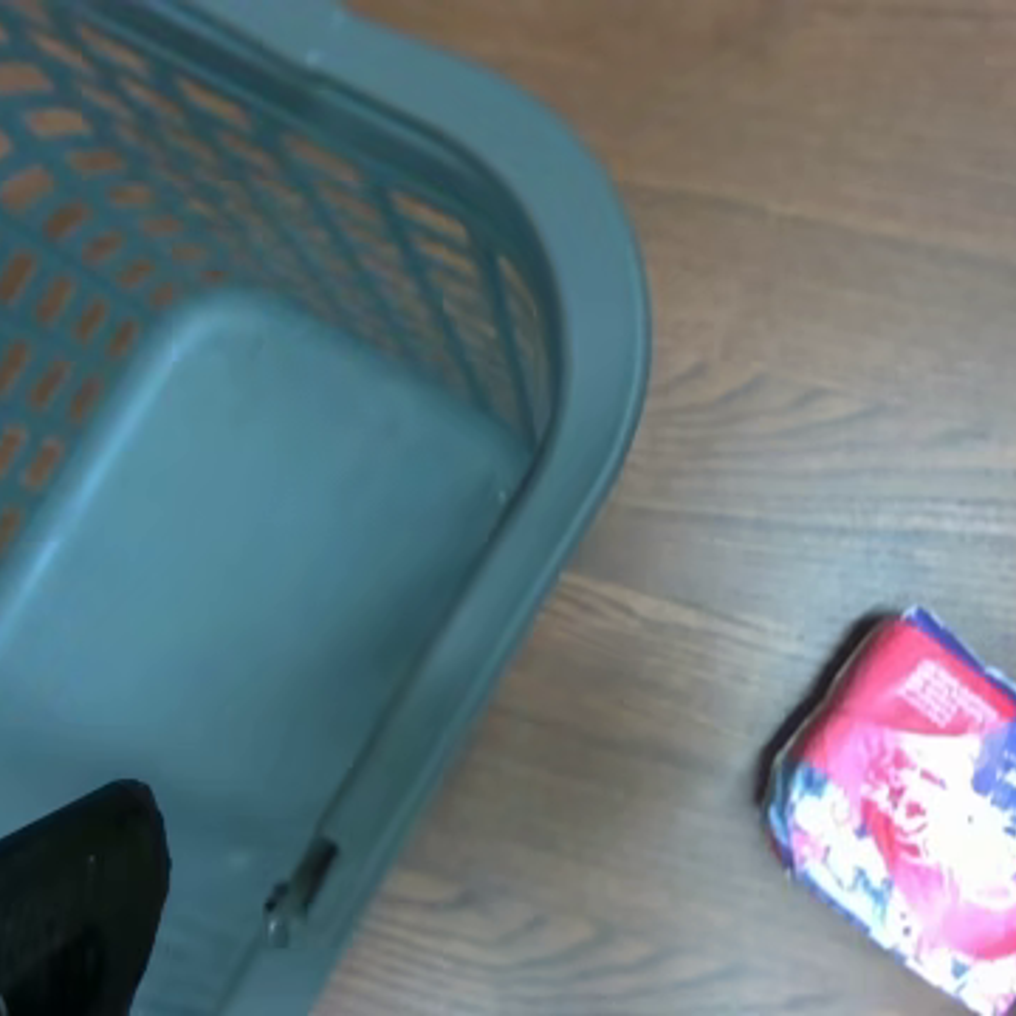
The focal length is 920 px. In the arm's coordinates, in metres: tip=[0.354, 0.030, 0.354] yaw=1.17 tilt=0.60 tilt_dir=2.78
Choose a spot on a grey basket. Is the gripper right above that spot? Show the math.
Grey basket: at (187, 306)
Going straight down, the gripper lands at: (641, 680)
Gap right in the picture: about -0.227 m
Gap up in the picture: about 0.181 m
Picture right, in the arm's axes = (cos(yaw), sin(yaw)) = (cos(1.17), sin(1.17)) = (0.390, 0.921)
Picture up, in the arm's axes = (-sin(yaw), cos(yaw)) = (-0.921, 0.390)
Move = gap right * picture right + gap up * picture up = -0.227 * (0.390, 0.921) + 0.181 * (-0.921, 0.390) = (-0.255, -0.138) m
New position = tip + move = (0.354, 0.030) + (-0.255, -0.138) = (0.099, -0.108) m
Distance to move = sqrt((-0.255)^2 + (-0.138)^2) = 0.290 m
Lined up (within 0.02 m)? 0.290 >= 0.02, so no
